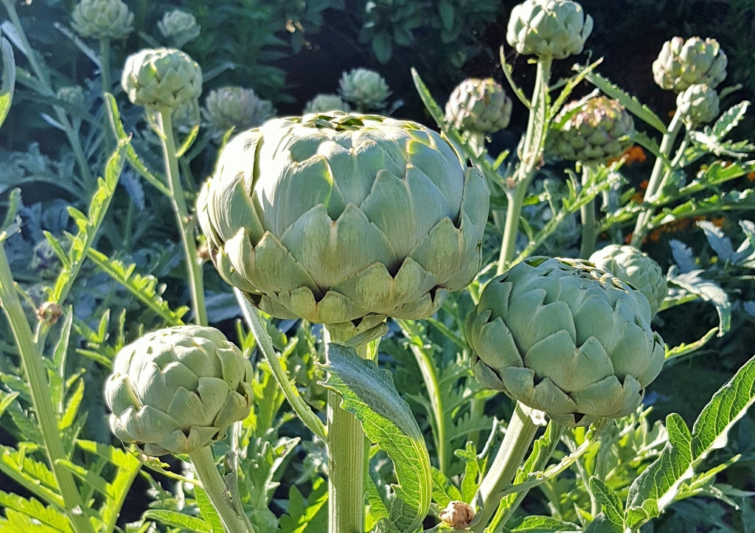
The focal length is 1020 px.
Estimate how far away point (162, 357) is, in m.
0.49
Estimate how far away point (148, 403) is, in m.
0.49
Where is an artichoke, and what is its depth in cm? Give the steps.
Position in the image: (343, 218)
Edges: (196, 209), (484, 225)
Span in pixels = √((484 - 196)² + (225 - 209)²) = 288 px
Actual span ≈ 12.0 cm
Distance from the camera = focal length × actual span / span in pixels = 1020 × 12.0 / 288 = 42.5 cm
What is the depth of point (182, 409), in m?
0.48
